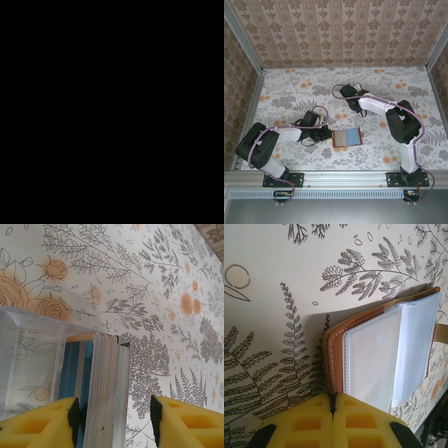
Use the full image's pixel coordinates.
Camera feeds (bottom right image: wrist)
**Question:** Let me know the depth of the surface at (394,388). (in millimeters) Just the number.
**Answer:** 151

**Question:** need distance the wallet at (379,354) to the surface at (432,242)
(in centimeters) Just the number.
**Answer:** 11.5

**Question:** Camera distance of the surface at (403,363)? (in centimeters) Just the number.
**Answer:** 15.2

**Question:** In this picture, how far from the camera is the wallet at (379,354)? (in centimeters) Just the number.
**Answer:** 11.7

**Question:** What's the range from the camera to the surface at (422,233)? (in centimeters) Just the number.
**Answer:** 13.9

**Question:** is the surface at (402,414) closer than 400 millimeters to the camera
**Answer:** yes

